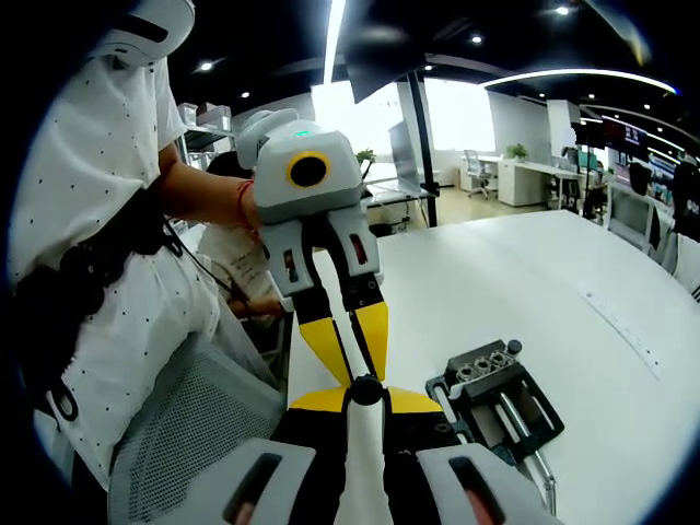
the spot at <403, 348> depth (from camera):
32.8 cm
true distance the spot at <403, 348> to the spot at <516, 121>:
585.6 cm
closer to viewer the spot at <339, 82> vs the spot at <421, 296>:
The spot at <421, 296>
distance between the spot at <209, 442> and the spot at <421, 296>:
40.6 cm
the spot at <209, 442> depth value:
16.2 cm
viewer distance to the spot at <516, 121>:
341.5 cm
lens-to-spot at <398, 109> distance:
350.1 cm
